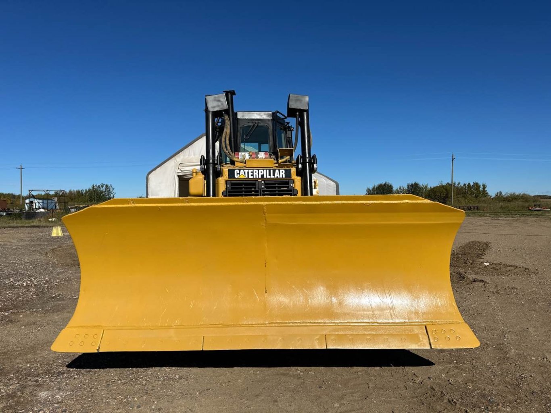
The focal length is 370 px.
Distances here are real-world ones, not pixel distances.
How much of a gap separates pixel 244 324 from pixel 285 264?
0.60 meters

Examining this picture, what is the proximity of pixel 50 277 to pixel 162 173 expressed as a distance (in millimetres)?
9791

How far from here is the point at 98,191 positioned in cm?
5219

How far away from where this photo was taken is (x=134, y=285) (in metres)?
3.19

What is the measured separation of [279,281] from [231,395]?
0.95m

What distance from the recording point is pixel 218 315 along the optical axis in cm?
309

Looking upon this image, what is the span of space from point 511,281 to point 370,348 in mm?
4997

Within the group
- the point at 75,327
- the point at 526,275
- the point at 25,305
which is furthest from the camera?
the point at 526,275

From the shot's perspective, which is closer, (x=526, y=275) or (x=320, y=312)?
(x=320, y=312)

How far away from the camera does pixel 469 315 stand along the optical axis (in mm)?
4660

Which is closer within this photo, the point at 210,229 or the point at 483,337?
the point at 210,229

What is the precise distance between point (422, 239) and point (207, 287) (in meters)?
1.89

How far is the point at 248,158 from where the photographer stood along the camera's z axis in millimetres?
6258

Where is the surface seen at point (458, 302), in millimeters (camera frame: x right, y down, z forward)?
(2565, 1346, 5258)

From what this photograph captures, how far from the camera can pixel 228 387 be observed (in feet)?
9.34

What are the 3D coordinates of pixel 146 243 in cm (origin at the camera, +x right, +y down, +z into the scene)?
(-111, 31, 322)

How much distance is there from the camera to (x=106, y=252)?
3219 millimetres

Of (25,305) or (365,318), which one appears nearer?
(365,318)

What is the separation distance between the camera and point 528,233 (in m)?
15.5

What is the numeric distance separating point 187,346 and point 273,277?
88cm

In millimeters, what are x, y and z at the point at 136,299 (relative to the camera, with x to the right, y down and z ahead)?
(-1168, 784, 3143)

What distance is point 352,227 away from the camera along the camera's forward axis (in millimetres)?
3201

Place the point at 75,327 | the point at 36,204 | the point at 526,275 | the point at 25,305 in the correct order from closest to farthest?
the point at 75,327 < the point at 25,305 < the point at 526,275 < the point at 36,204
